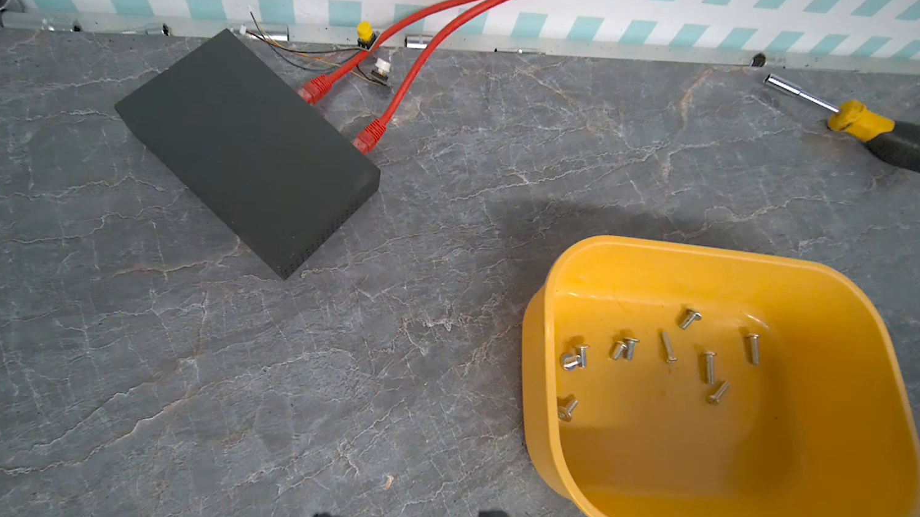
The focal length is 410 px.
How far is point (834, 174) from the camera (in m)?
0.404
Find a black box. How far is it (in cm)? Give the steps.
Pixel: (244, 146)
Endpoints: (169, 67), (336, 229)
Size in pixels = sqrt((336 - 169)^2 + (229 - 67)^2) = 233 px
True size: about 16.1 cm
Depth = focal length * true size / size in pixels = 410 * 16.1 / 233 = 28.3 cm
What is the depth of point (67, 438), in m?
0.245
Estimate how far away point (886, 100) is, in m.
0.446
